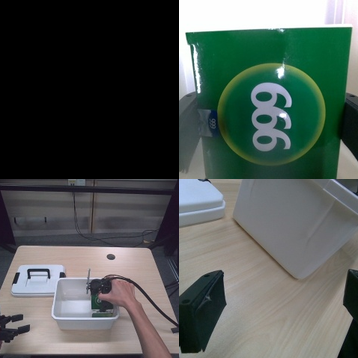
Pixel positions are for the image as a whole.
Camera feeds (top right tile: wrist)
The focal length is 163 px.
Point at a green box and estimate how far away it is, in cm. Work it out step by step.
Location: (270, 108)
Opposite edges: (199, 105), (343, 102)
Size in pixels = sqrt((343 - 199)^2 + (105 - 102)^2) = 144 px
Actual size ≈ 6.5 cm
Depth = focal length * actual size / size in pixels = 163 * 6.5 / 144 = 7.4 cm
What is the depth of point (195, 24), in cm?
15.5
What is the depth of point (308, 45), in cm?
6.3
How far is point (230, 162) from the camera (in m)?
0.079
